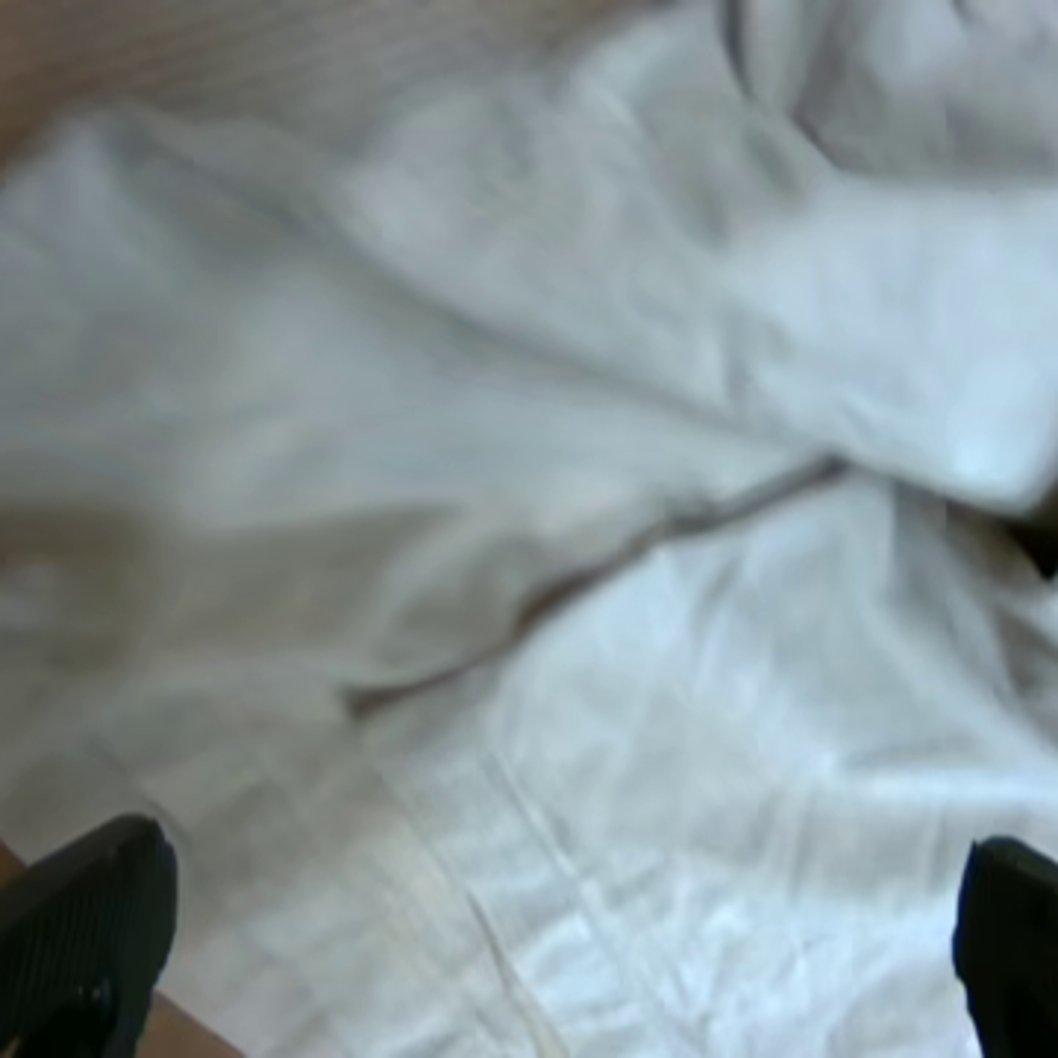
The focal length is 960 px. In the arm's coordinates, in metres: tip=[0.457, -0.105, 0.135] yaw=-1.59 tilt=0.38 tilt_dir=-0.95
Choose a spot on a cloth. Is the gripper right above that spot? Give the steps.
Cloth: at (201, 471)
Spot straight below the gripper: (387, 539)
Offset right in the image ≈ -0.040 m
Offset up in the image ≈ 0.018 m
Image right, in the arm's axes = (cos(yaw), sin(yaw)) = (cos(-1.59), sin(-1.59)) = (-0.019, -1.000)
Image up, in the arm's axes = (-sin(yaw), cos(yaw)) = (1.000, -0.019)
Move = offset right * image right + offset up * image up = -0.040 * (-0.019, -1.000) + 0.018 * (1.000, -0.019) = (0.019, 0.040) m
Goal = tip + move = (0.457, -0.105) + (0.019, 0.040) = (0.476, -0.065) m
Length of the move = sqrt(0.019^2 + 0.040^2) = 0.044 m
Lined up (within 0.02 m)? 0.044 >= 0.02, so no
